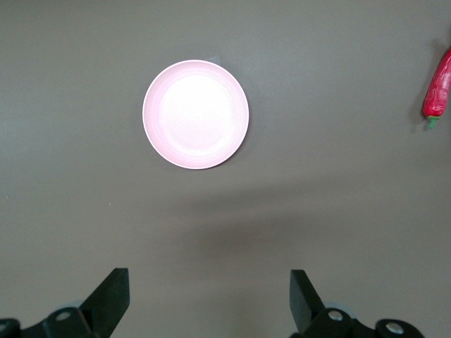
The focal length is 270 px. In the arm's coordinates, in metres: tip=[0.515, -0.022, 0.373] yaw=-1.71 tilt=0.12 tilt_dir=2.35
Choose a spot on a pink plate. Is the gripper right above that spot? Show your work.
Pink plate: pixel (194, 107)
Spot straight below the gripper: (236, 168)
Offset right in the picture ≈ -0.076 m
Offset up in the picture ≈ 0.119 m
Picture right, in the arm's axes = (cos(yaw), sin(yaw)) = (cos(-1.71), sin(-1.71)) = (-0.139, -0.990)
Picture up, in the arm's axes = (-sin(yaw), cos(yaw)) = (0.990, -0.139)
Move = offset right · picture right + offset up · picture up = -0.076 · (-0.139, -0.990) + 0.119 · (0.990, -0.139) = (0.128, 0.059) m
Target = tip + move = (0.515, -0.022) + (0.128, 0.059) = (0.643, 0.037) m
Distance to move = √(0.128² + 0.059²) = 0.141 m
Lined up (within 0.02 m)? 0.141 ≥ 0.02, so no
